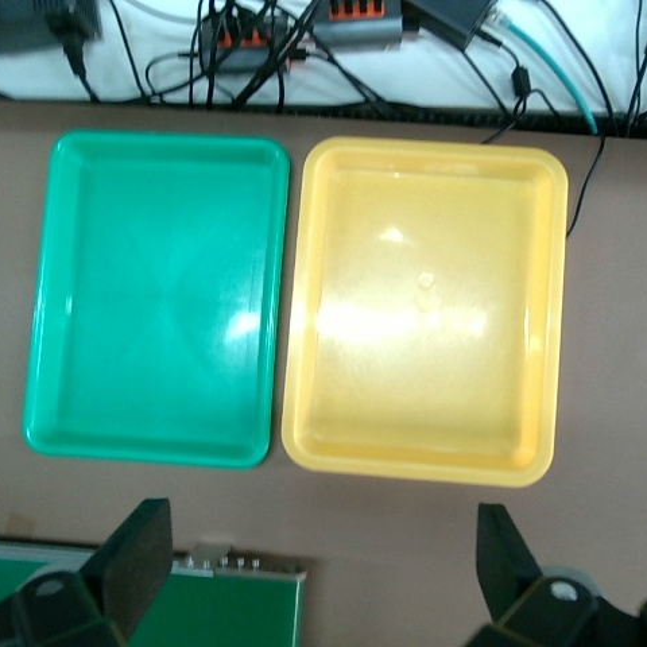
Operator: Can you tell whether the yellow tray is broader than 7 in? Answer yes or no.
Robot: Yes
